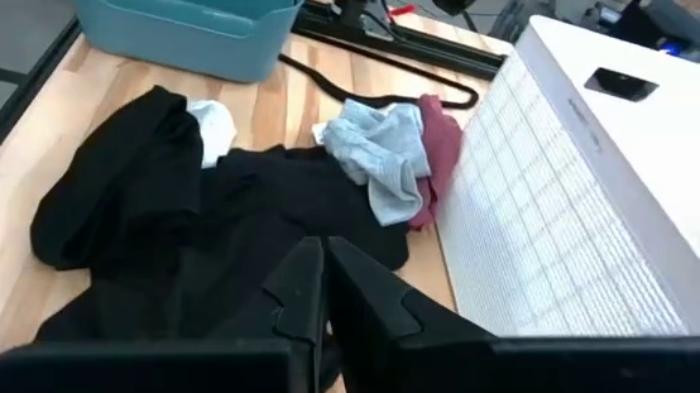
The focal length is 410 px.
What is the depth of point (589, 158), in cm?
27.4
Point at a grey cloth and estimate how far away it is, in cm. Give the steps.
Pixel: (353, 142)
Edges: (352, 178), (422, 128)
Size in the image = sqrt((422 - 352)**2 + (178 - 128)**2) = 86 px
True size ~ 9.1 cm
Depth = focal length * true size / size in the image = 410 * 9.1 / 86 = 43.4 cm
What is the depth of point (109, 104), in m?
0.459
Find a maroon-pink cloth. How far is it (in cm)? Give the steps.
Pixel: (442, 134)
Edges: (432, 222), (441, 104)
Size in the image = sqrt((441 - 432)**2 + (222 - 104)**2) = 118 px
True size ~ 12.9 cm
Depth = focal length * true size / size in the image = 410 * 12.9 / 118 = 44.8 cm
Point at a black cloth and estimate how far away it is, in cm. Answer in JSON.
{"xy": [178, 230], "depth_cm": 31.0}
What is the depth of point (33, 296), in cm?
31.2
